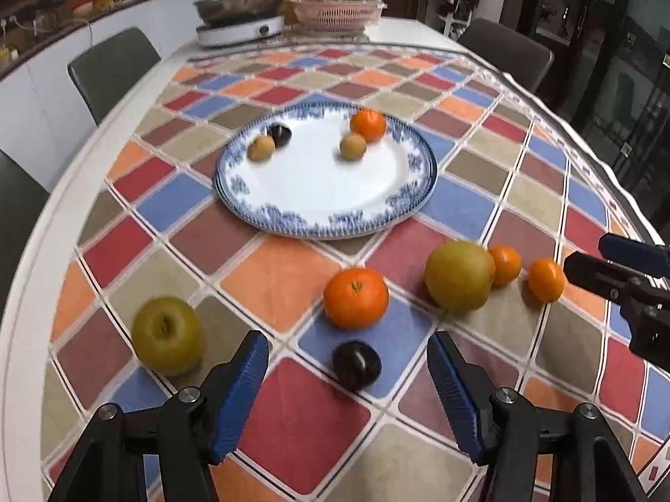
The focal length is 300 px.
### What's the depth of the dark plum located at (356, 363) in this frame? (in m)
about 0.159 metres

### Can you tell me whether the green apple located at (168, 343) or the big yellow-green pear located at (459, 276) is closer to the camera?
the green apple

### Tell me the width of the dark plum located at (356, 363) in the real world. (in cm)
about 3.0 centimetres

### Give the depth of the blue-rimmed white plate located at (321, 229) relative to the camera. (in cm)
about 22.6 centimetres

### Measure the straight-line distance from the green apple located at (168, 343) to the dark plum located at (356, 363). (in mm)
about 106 millimetres

